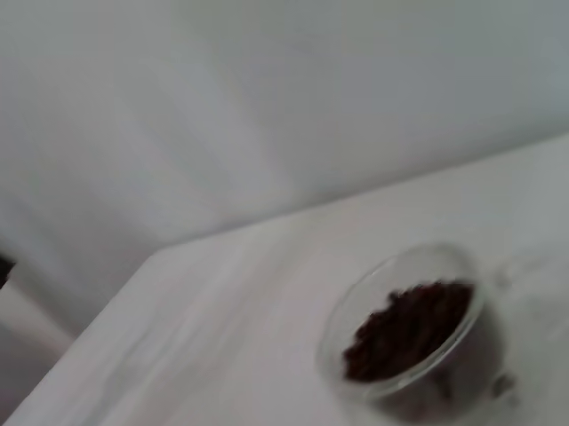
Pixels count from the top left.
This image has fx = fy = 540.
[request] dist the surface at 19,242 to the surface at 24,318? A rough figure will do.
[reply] 49cm
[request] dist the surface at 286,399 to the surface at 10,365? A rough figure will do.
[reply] 148cm
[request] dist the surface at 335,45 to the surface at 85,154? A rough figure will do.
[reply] 47cm
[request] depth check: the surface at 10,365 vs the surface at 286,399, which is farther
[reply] the surface at 10,365
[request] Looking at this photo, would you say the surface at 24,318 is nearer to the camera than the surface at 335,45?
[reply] no
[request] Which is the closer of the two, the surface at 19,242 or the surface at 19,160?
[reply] the surface at 19,160
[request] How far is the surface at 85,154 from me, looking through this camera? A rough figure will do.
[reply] 78cm
